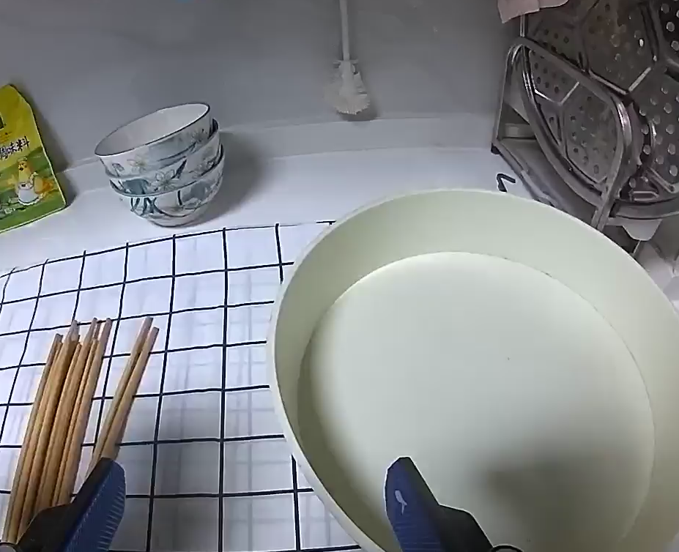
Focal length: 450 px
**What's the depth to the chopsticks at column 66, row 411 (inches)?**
11.1

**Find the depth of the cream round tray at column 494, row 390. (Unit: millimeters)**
281

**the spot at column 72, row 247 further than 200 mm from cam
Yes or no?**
yes

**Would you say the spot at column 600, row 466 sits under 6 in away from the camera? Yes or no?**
no

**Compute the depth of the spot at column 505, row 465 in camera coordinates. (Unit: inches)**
9.6

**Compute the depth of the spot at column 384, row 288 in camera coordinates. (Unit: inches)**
13.5

